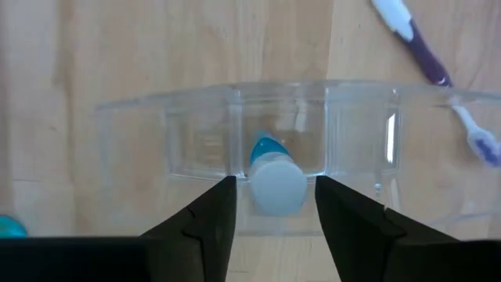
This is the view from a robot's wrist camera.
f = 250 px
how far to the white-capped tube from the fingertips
approximately 7 millimetres
